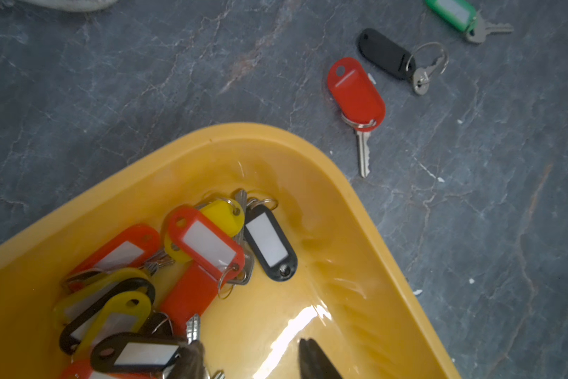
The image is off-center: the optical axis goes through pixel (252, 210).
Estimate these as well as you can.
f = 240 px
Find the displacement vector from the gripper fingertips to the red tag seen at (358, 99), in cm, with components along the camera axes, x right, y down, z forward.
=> [7.2, -12.2, 6.3]
